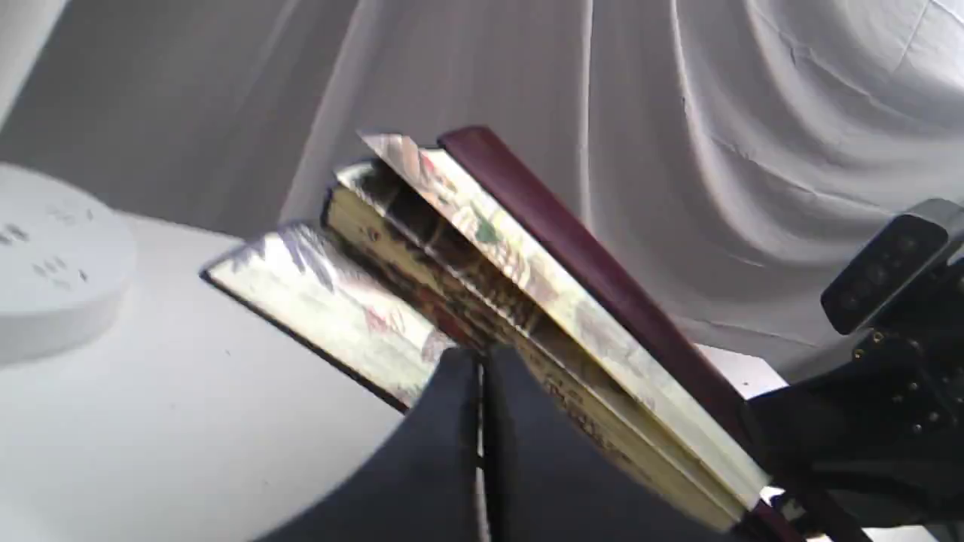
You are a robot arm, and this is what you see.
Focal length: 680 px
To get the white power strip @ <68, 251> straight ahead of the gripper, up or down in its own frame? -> down
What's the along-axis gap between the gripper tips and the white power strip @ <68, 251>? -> 22.7 centimeters
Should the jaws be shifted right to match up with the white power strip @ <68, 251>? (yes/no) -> no
